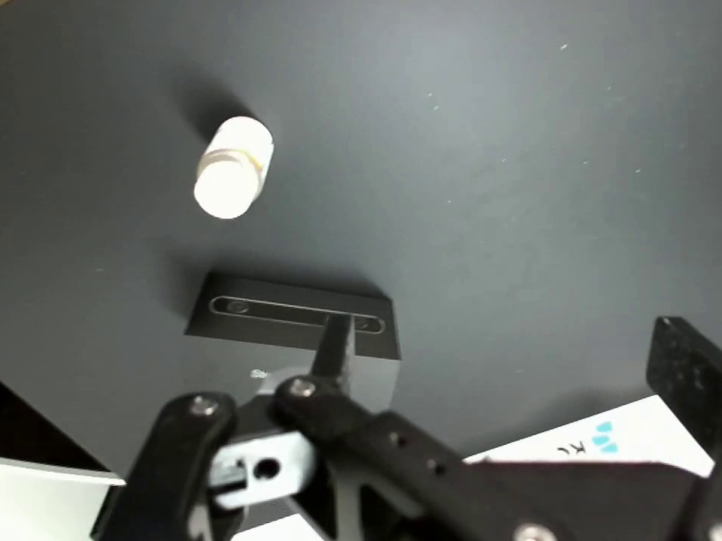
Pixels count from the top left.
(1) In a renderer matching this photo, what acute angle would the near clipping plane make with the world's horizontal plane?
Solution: about 33 deg
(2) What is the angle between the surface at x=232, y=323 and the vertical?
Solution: about 1 deg
